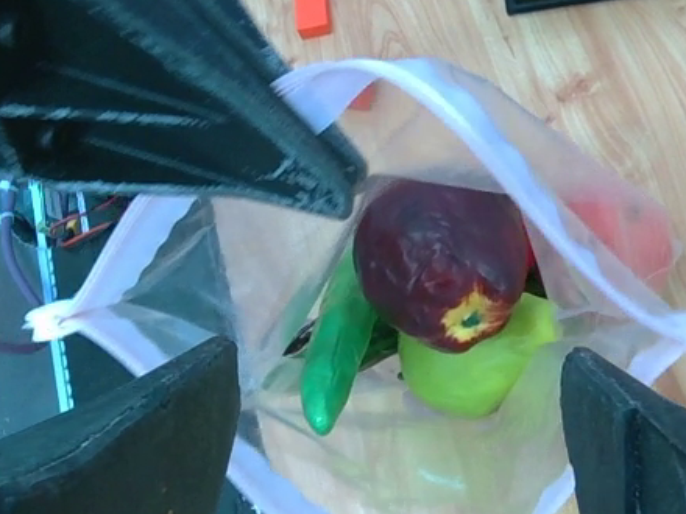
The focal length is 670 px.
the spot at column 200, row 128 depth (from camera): 6.4 in
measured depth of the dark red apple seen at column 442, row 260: 9.6 in
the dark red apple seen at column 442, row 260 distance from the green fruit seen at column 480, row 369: 2.6 in
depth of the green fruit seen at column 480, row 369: 11.2 in
